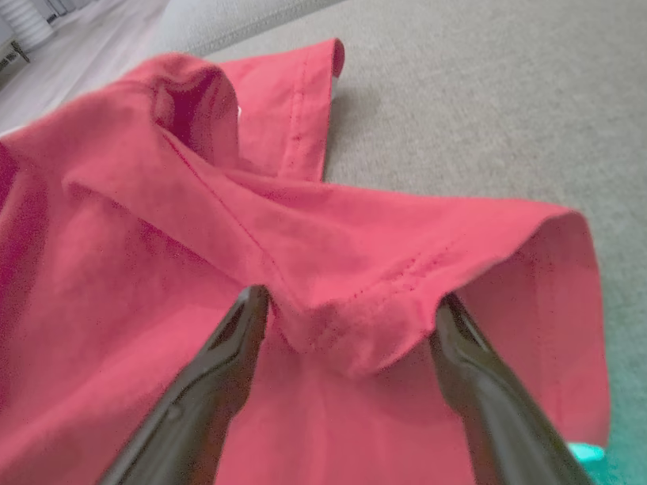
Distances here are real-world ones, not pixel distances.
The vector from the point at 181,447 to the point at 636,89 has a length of 19cm.
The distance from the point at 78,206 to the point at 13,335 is 4cm.
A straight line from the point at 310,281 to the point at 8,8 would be 345cm long.
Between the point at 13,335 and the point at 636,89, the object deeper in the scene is the point at 636,89.
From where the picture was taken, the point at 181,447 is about 6cm away.
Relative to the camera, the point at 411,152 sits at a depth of 16cm.
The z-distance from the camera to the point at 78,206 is 13cm.
